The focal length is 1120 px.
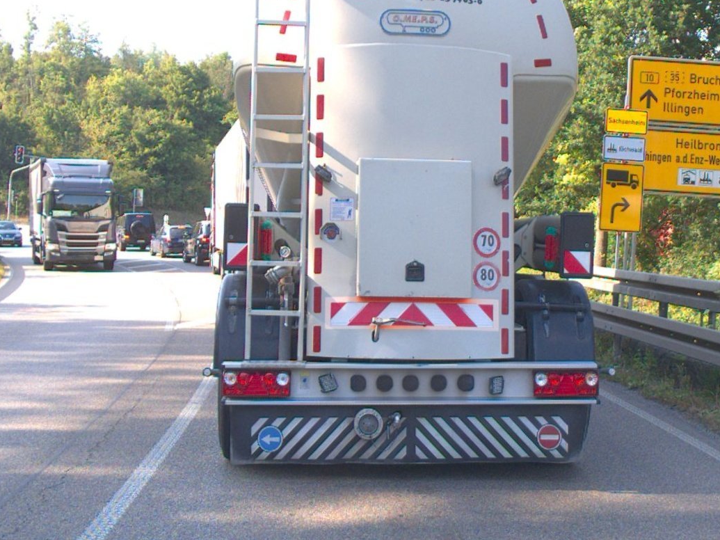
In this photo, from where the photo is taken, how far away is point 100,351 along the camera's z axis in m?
14.9

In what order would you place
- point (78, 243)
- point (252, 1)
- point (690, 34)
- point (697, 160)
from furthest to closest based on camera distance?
1. point (78, 243)
2. point (690, 34)
3. point (697, 160)
4. point (252, 1)

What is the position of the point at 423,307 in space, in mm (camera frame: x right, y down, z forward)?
(403, 229, 7132)

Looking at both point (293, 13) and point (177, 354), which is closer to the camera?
point (293, 13)

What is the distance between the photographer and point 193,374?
491 inches

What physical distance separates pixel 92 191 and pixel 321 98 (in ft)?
113

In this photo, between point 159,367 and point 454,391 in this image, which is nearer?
point 454,391

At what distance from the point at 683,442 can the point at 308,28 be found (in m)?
4.19

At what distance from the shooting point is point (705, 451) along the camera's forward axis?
826cm

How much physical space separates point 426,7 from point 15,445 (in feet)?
13.7

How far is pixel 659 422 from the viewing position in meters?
9.57

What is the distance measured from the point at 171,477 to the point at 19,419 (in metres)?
2.62

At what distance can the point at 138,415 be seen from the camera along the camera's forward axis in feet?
31.6

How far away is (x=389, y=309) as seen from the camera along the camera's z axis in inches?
279

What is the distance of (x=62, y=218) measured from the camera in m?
40.1

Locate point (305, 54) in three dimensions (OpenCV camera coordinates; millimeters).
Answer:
(-356, -1355, 7417)

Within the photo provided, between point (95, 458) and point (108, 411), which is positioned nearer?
point (95, 458)

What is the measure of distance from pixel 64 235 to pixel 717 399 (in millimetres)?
32883

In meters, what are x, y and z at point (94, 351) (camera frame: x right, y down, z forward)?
(-3.45, 1.01, 14.91)

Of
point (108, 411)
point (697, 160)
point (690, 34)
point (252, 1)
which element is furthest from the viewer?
point (690, 34)

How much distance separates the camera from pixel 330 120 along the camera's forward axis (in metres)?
7.37

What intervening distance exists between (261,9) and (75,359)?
7.51 meters

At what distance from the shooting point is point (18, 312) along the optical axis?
22.1 m
